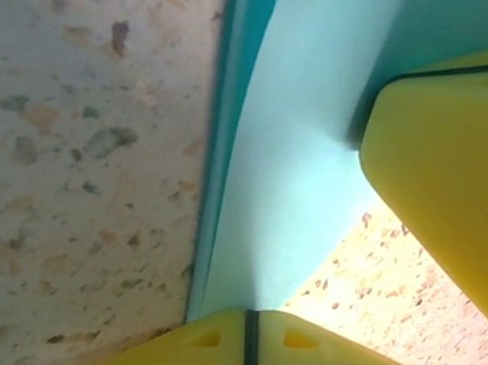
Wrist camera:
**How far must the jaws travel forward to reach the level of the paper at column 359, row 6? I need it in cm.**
0.6 cm

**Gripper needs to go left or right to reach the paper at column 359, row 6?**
Right

